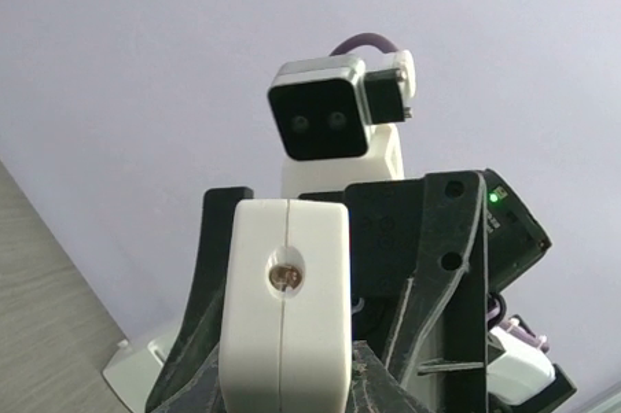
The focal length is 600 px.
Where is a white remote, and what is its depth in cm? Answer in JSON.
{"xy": [285, 316], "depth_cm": 8.9}
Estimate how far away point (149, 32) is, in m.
0.822
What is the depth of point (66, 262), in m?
0.808
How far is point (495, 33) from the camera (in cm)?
79.7
